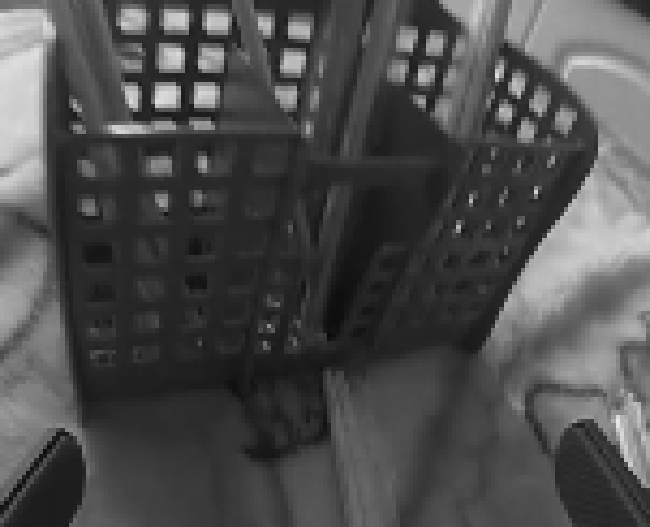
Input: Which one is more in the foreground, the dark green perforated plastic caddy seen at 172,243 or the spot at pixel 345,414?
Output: The dark green perforated plastic caddy seen at 172,243.
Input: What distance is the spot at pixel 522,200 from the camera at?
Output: 19.6 cm.
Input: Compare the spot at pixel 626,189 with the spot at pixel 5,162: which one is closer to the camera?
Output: The spot at pixel 5,162.
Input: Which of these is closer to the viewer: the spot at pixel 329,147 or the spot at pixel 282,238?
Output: The spot at pixel 282,238.
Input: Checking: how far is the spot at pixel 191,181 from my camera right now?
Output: 13.8 cm.
